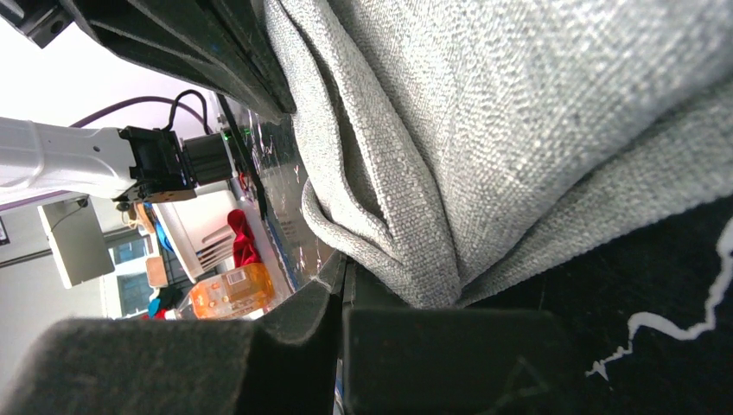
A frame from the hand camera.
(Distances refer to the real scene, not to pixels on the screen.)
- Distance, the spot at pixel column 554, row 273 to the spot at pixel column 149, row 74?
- They're about 750 mm apart.
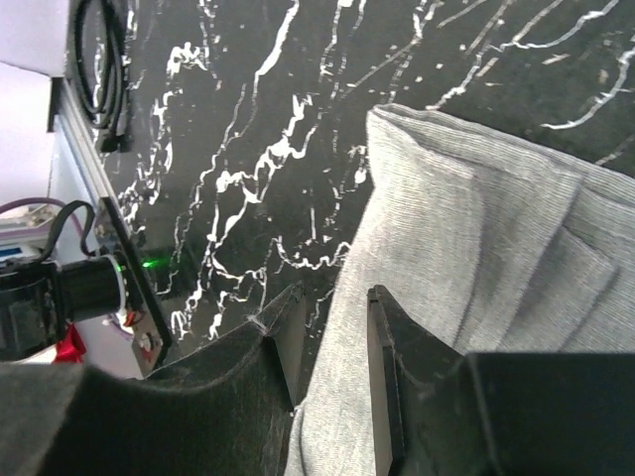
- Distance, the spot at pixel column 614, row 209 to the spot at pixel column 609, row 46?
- They're about 49 mm apart.
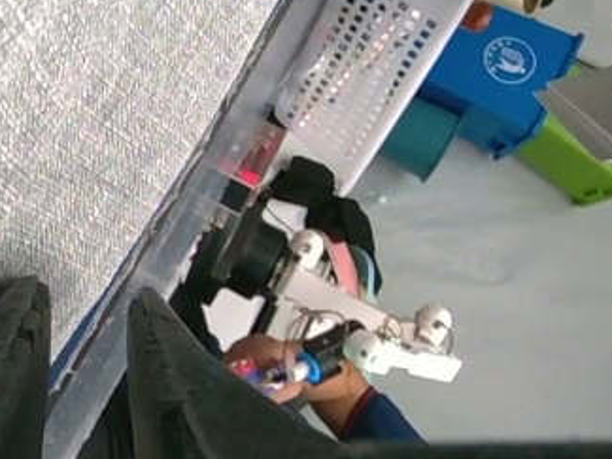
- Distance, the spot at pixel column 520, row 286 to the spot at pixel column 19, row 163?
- They're about 2840 mm apart.
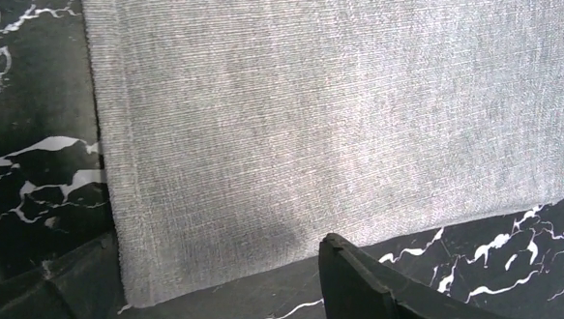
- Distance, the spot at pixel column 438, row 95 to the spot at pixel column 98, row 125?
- They're about 155 mm apart.
